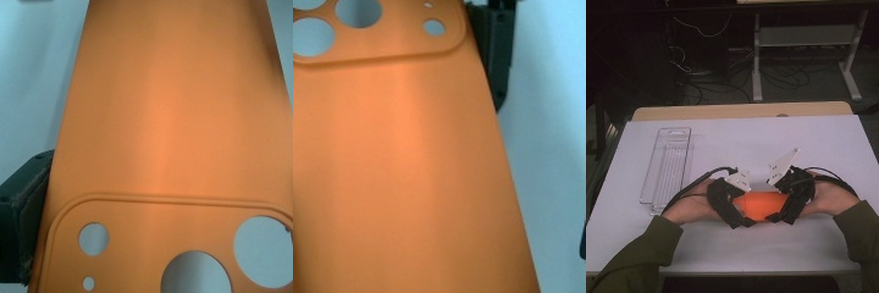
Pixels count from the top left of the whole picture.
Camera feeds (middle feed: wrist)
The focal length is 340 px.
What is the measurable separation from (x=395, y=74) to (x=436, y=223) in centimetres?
5.6

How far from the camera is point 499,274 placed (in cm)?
11.3

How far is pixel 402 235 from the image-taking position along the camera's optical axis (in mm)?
109

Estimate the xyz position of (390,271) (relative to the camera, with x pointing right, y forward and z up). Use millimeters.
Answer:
(-15, 105, -40)

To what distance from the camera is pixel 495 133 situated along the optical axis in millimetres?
128

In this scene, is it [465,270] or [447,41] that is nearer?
[465,270]

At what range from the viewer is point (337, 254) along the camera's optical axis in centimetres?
10.2

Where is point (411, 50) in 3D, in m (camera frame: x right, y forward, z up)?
(-0.011, 0.129, 0.036)

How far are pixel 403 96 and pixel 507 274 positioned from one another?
70 millimetres

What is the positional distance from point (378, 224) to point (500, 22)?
3.32 inches

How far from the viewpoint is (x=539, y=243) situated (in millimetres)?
178

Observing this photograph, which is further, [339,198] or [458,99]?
[458,99]

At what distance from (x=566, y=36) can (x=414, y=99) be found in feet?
0.49

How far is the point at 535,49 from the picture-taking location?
8.86 inches

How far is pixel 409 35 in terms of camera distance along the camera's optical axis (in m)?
0.13

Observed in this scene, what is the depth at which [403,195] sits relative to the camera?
4.45 inches
